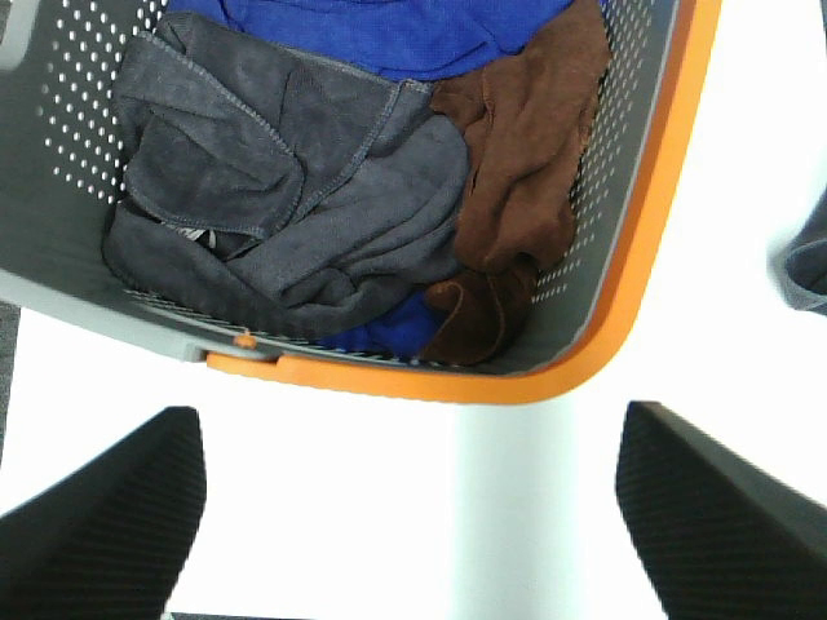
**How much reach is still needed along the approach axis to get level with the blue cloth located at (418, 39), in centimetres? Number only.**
32.5

